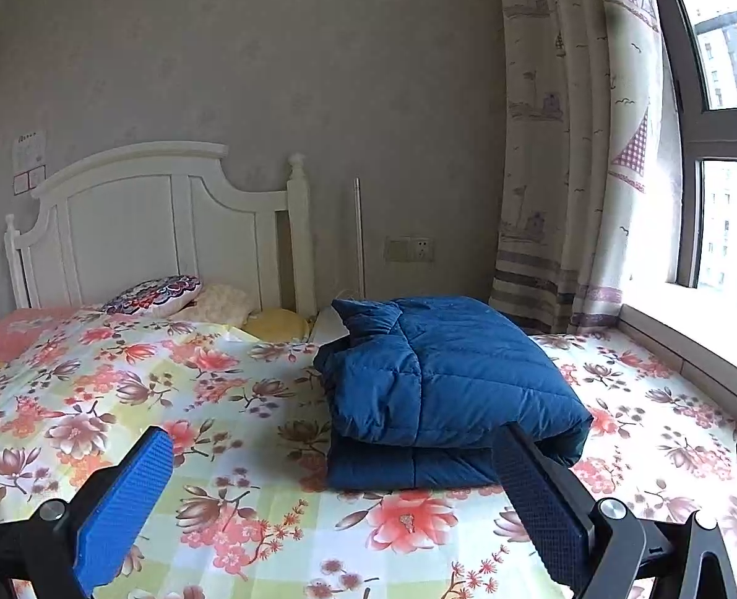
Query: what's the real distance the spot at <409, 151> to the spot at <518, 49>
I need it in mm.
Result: About 548 millimetres
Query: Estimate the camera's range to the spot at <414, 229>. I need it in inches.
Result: About 53.7 inches
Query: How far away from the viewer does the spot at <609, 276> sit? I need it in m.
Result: About 0.666 metres
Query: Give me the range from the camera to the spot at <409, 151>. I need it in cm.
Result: About 128.8 centimetres
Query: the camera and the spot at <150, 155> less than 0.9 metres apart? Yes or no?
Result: No
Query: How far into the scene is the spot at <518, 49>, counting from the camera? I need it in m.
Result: About 0.977 metres
